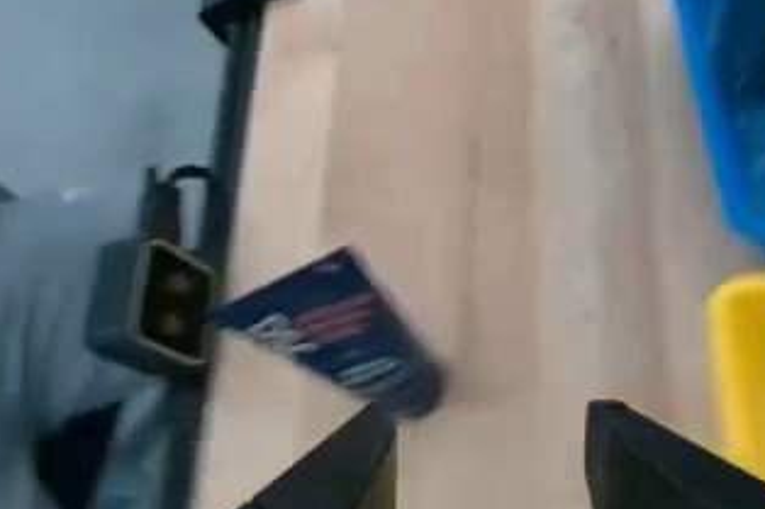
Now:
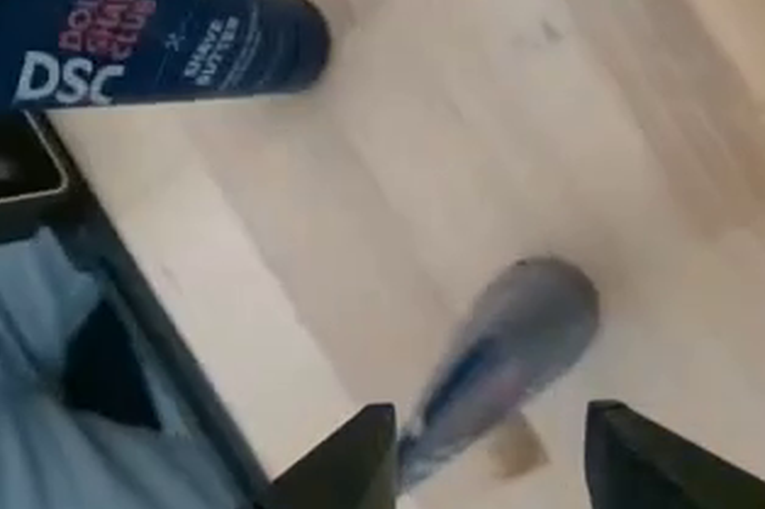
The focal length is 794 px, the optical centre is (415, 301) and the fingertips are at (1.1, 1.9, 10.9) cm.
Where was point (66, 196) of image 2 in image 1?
[196, 368]
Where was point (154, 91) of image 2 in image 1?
[319, 369]
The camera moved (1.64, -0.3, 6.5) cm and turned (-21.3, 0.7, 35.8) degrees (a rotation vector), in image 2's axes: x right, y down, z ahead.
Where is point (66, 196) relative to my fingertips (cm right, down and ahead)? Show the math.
Match in image 1: (196, 368)
Lens distortion: small
Corrected for the turn = (196, 368) rotated by (21.3, -0.7, -35.8) degrees = (176, 209)
Disparity in x = 176 - 66 = 110 px
Pixels from centre = 176 - 415 = -239 px
Depth = (focal length * move right - pixels from centre * move ahead) / disparity = (794 * 1.64 - (-239) * 6.5) / 110 = (1302.16 - (-1553.5)) / 110 = 2855.66 / 110 = 26.0 cm
Right of the camera = (x - centre x) * depth / focal length = (66 - 415) * 26.0 / 794 = -11.4 cm
Down from the camera = (y - centre y) * depth / focal length = (196 - 301) * 26.0 / 794 = -3.4 cm
From the fingertips = (right, down, depth) - fingertips = (-11.4, -3.4, 26.0) - (1.1, 1.9, 10.9) = (-12.5, -5.3, 15.1) cm
Is that point where the fingertips would close? no
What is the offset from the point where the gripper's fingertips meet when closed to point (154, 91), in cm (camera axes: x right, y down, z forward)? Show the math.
Match in image 1: (319, 369)
Lens distortion: small
Corrected for the turn = (319, 369) rotated by (21.3, -0.7, -35.8) degrees = (275, 136)
Disparity in x = 275 - 154 = 121 px
Pixels from centre = 275 - 415 = -140 px
Depth = (focal length * move right - pixels from centre * move ahead) / disparity = (794 * 1.64 - (-140) * 6.5) / 121 = (1302.16 - (-910)) / 121 = 2212.16 / 121 = 18.3 cm
Right of the camera = (x - centre x) * depth / focal length = (154 - 415) * 18.3 / 794 = -6.0 cm
Down from the camera = (y - centre y) * depth / focal length = (91 - 301) * 18.3 / 794 = -4.8 cm
From the fingertips = (right, down, depth) - fingertips = (-6.0, -4.8, 18.3) - (1.1, 1.9, 10.9) = (-7.1, -6.7, 7.4) cm
Is that point where the fingertips would close? no
